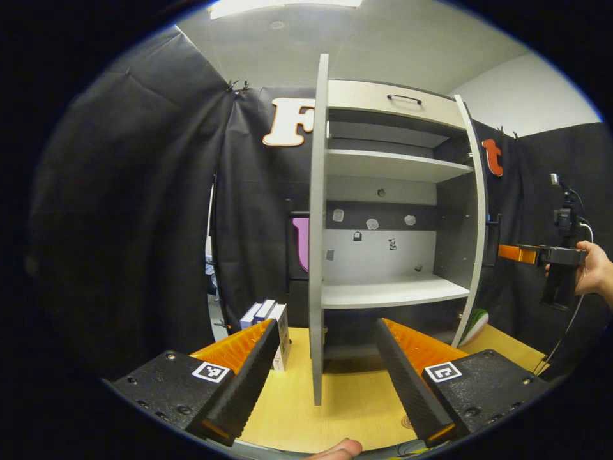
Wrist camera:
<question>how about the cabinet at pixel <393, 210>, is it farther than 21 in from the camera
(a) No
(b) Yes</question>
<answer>b</answer>
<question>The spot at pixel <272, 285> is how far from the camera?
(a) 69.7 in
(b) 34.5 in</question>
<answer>b</answer>
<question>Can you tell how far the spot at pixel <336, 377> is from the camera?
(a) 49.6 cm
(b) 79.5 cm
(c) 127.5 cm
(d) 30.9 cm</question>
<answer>a</answer>
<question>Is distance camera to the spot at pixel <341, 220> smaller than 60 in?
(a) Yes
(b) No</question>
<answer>a</answer>
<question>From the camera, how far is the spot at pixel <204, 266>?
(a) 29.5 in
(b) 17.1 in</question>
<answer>a</answer>
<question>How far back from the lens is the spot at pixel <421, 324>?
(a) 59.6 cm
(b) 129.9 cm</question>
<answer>a</answer>
